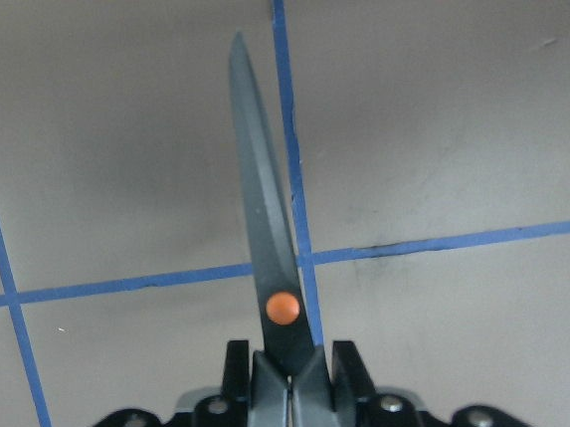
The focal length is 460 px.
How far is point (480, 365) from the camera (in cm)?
37.3
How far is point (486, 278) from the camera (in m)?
0.362
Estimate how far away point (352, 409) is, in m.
0.126
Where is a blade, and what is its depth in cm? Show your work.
Pixel: (287, 342)
Edges: (245, 207), (283, 201)
Span in pixels = √((283 - 245)² + (207 - 201)²) = 38 px
Real span ≈ 1.2 cm
Depth = focal length · real span / span in pixels = 460 · 1.2 / 38 = 14.5 cm
